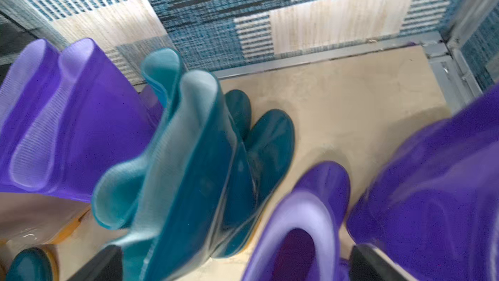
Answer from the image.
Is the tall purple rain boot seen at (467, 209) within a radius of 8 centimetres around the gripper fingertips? nope
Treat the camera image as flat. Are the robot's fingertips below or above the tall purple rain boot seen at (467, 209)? below
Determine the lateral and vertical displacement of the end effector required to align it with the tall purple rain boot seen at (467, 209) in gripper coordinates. right by 14.3 centimetres, then down by 2.2 centimetres
